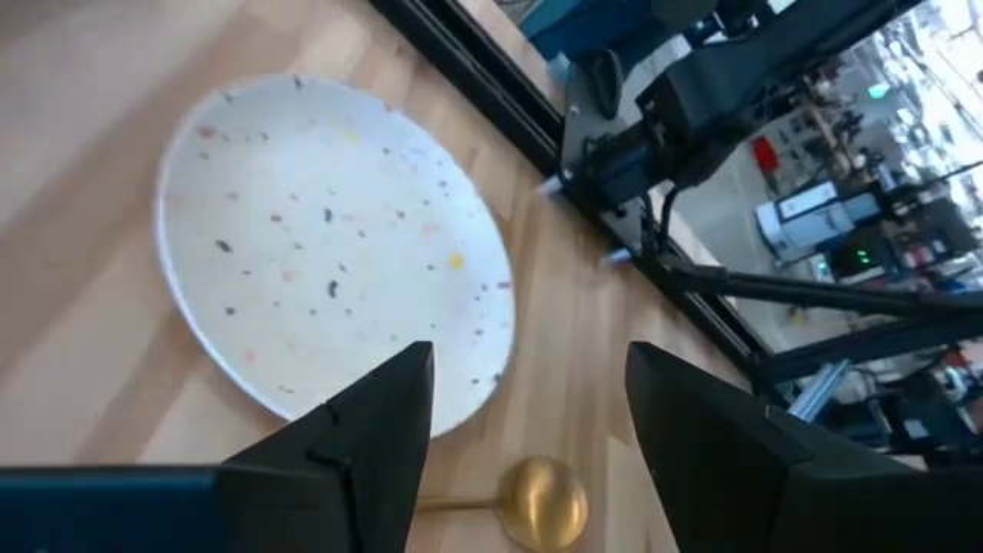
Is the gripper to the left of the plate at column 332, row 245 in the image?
no
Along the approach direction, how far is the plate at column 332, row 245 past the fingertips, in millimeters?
Approx. 160 mm.
